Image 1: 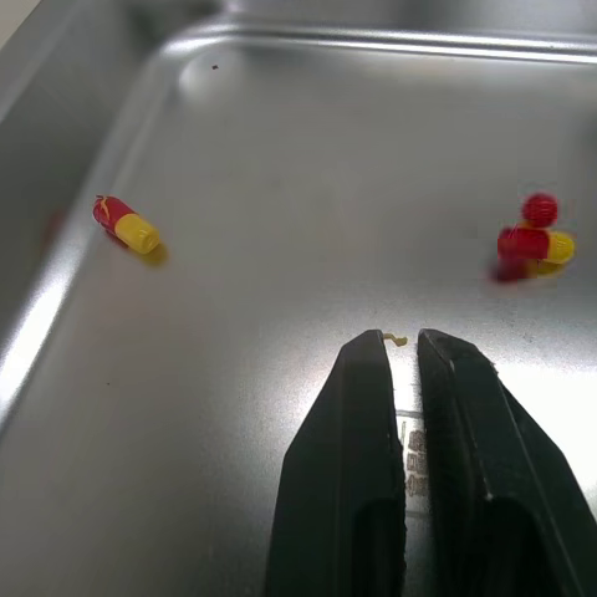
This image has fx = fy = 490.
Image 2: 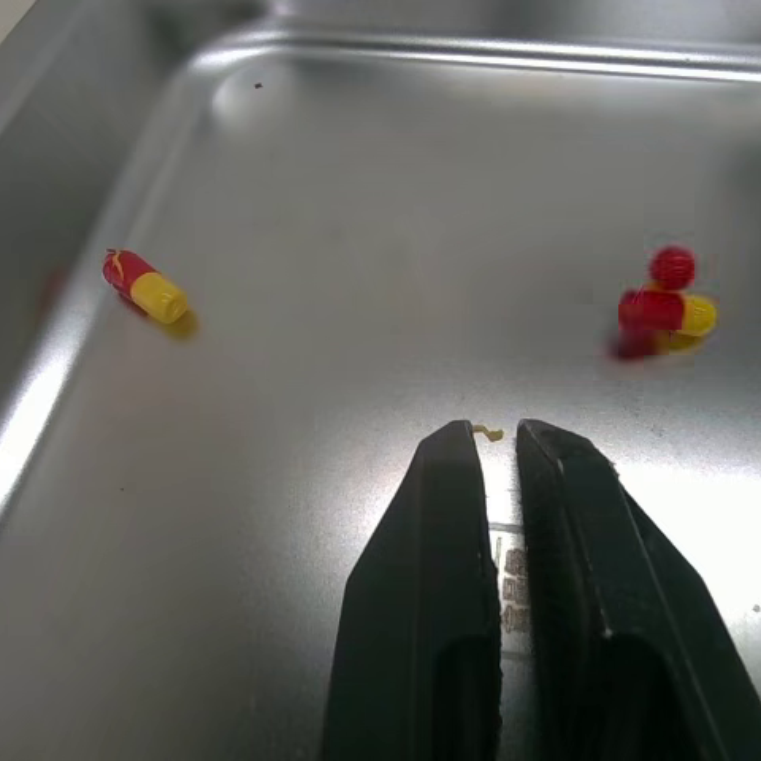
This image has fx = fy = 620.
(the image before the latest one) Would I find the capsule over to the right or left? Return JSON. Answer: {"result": "left"}
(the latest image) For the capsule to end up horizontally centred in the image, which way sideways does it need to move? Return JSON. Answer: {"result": "right"}
